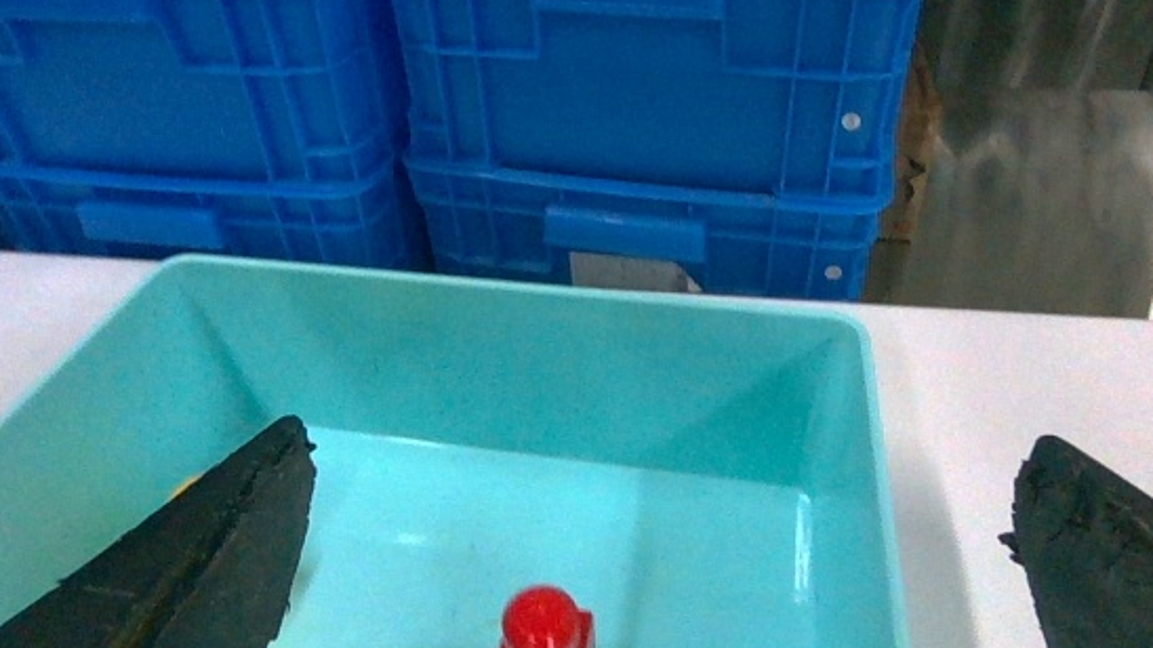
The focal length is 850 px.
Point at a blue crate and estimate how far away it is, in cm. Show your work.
Pixel: (712, 57)
Edge pixels: (407, 72), (918, 3)
Apparent size = √((918 − 407)² + (72 − 3)²) = 516 px
Real size ≈ 29.9 cm
Depth = focal length × real size ÷ apparent size = 850 × 29.9 ÷ 516 = 49.3 cm
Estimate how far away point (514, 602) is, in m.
0.289
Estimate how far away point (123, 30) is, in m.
0.497
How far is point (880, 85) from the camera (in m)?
0.470
